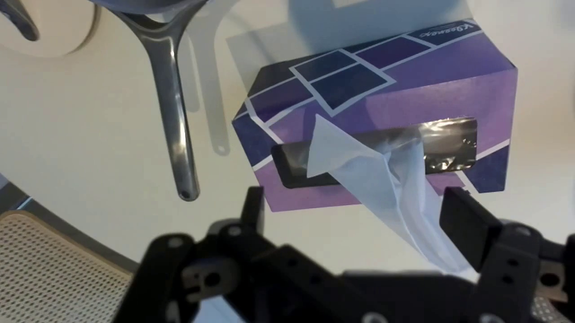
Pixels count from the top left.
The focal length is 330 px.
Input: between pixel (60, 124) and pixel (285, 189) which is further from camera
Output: pixel (60, 124)
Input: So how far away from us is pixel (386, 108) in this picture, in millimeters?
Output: 268 millimeters
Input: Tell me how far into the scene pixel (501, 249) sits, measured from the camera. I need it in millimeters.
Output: 98 millimeters
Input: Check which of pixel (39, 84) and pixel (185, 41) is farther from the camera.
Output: pixel (39, 84)
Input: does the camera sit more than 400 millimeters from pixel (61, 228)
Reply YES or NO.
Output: YES
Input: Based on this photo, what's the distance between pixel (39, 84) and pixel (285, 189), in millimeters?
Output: 389 millimeters
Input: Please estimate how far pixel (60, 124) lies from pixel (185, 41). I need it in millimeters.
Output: 264 millimeters
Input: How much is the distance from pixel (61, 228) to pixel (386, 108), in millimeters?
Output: 1083 millimeters
